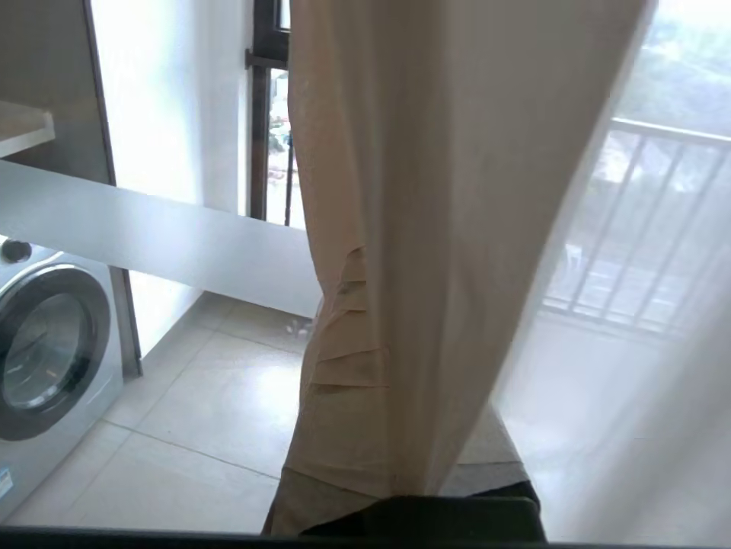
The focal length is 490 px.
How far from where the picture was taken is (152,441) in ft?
5.20

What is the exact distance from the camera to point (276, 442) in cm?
164.1

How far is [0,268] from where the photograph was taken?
1094 millimetres

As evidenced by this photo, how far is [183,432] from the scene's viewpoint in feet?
5.33

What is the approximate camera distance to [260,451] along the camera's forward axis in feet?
5.28

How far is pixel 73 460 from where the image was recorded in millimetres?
1492

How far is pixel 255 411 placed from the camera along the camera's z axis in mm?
1730

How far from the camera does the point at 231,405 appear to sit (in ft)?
5.71
